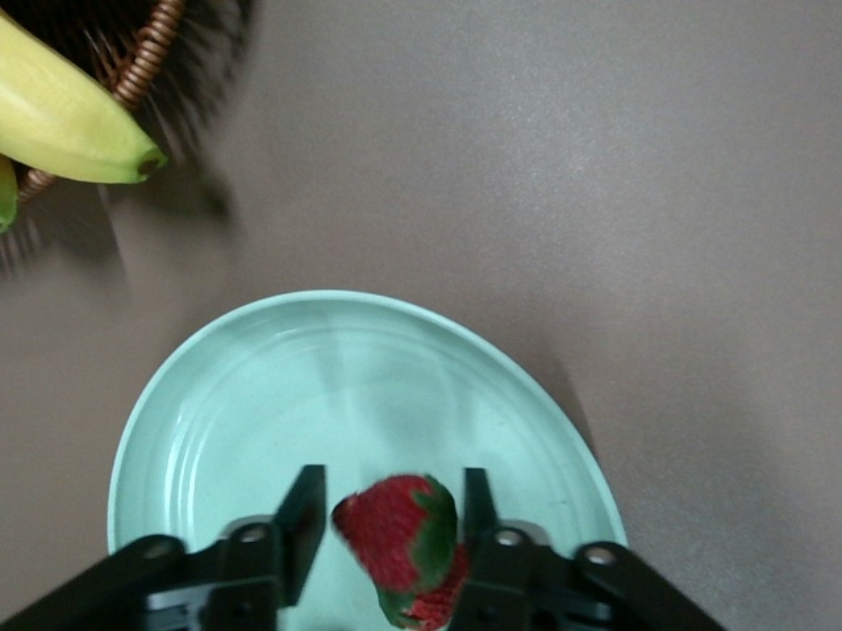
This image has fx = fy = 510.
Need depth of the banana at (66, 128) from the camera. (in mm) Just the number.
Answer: 154
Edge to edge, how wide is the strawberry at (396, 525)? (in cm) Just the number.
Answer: 3.1
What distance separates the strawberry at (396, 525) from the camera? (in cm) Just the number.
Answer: 14.3
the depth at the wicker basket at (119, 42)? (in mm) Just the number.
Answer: 212
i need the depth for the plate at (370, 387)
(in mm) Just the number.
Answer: 191
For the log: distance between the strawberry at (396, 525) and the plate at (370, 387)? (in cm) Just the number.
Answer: 5.9
